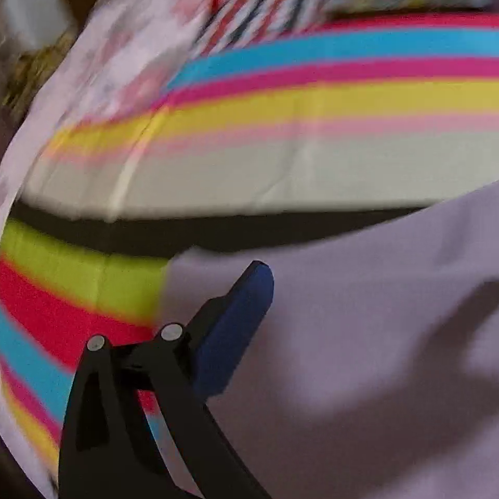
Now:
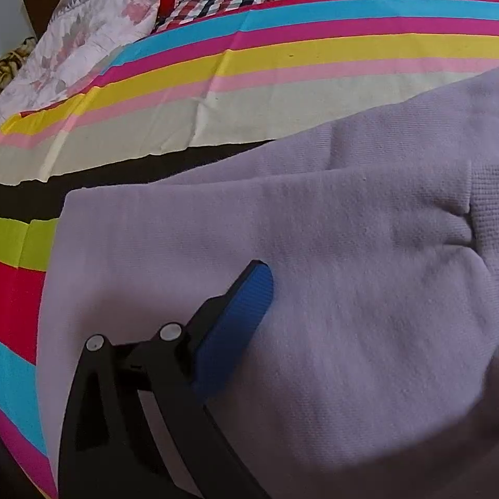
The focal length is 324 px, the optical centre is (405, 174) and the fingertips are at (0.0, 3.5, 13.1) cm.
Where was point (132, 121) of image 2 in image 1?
[220, 158]
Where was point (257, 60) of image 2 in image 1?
[346, 98]
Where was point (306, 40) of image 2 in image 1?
[394, 77]
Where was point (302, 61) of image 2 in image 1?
[391, 107]
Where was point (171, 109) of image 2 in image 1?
[262, 150]
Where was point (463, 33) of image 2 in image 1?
out of view
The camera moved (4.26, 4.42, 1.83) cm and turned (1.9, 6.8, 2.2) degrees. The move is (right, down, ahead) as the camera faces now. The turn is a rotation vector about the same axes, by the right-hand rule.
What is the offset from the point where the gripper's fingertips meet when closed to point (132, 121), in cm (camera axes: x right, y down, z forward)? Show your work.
Match in image 1: (220, 158)
Lens distortion: too large to triangulate
Depth by eye ≈ 19.0 cm
Right of the camera ≈ -22.2 cm
Down from the camera ≈ -4.3 cm
From the fingertips = (right, down, depth) − fingertips = (-22.2, -4.3, 19.0) − (0.0, 3.5, 13.1) = (-22.2, -7.8, 5.9) cm
Is that point where the fingertips would close? no
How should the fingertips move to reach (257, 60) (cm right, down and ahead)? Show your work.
Match in image 1: (346, 98)
Lens distortion: too large to triangulate
Depth by eye ≈ 24.0 cm
Right of the camera ≈ -12.4 cm
Down from the camera ≈ -9.7 cm
From the fingertips = (right, down, depth) − fingertips = (-12.4, -9.7, 24.0) − (0.0, 3.5, 13.1) = (-12.4, -13.2, 10.9) cm
Is that point where the fingertips would close? no
